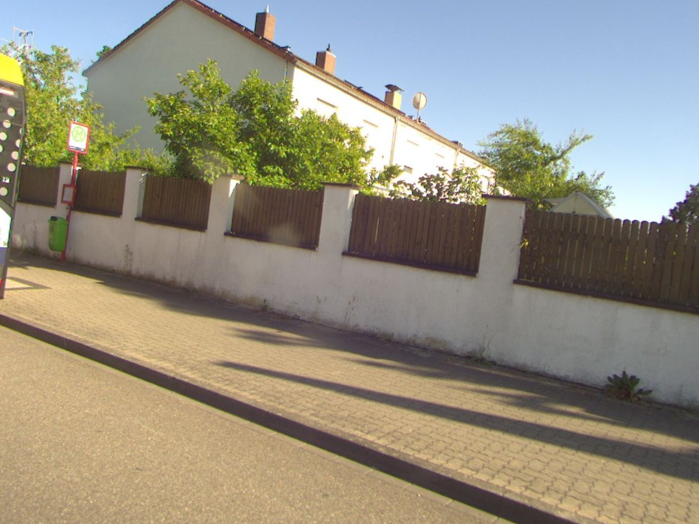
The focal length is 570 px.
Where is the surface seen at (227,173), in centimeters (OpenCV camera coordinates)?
(-218, -152, 1004)

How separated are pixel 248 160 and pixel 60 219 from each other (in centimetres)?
486

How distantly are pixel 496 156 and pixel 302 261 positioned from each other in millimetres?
8748

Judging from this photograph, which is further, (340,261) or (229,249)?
(229,249)

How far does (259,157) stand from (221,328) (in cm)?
454

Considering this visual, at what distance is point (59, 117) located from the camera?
48.1 feet

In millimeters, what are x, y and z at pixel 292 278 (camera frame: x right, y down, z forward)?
(-917, 257, 9167)

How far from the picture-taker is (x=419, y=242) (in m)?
8.03

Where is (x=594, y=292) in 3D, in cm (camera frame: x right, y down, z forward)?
(291, 35, 673)

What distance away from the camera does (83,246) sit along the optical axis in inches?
491

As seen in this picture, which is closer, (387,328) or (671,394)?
(671,394)

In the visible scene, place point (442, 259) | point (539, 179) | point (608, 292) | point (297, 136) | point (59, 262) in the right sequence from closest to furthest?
point (608, 292), point (442, 259), point (297, 136), point (59, 262), point (539, 179)

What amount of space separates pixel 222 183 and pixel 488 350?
5.51 meters

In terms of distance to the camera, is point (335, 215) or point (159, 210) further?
point (159, 210)

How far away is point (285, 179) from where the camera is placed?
11.3m

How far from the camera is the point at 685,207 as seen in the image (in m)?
21.4

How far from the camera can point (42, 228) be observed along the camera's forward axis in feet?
43.9

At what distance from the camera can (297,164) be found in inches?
442

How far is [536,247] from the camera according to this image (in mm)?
7097

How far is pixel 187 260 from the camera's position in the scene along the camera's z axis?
10.6m

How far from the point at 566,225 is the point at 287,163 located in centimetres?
614

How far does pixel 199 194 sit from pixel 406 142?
41.9 ft

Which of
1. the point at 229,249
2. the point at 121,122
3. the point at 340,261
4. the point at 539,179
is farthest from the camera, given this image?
the point at 121,122
